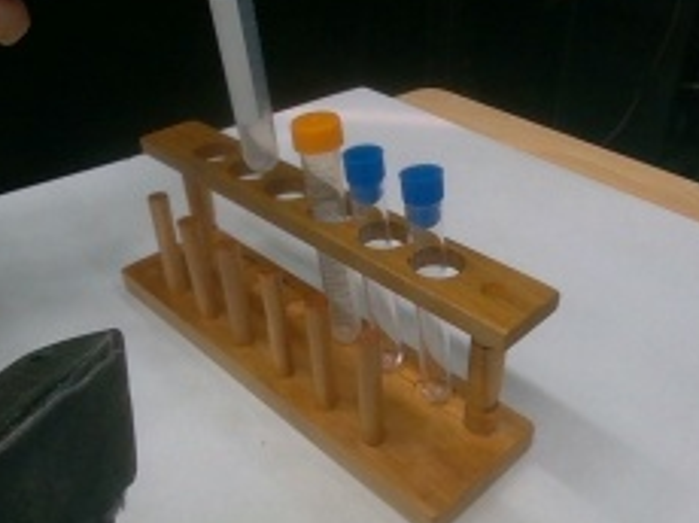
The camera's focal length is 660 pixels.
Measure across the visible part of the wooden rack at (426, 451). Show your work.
Real span ≈ 21.0 cm
Edges: (158, 245), (531, 432)
Span in pixels = √((531 - 158)² + (432 - 245)²) = 417 px
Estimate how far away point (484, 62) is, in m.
1.621
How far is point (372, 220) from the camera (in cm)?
26.9
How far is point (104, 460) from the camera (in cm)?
8.0
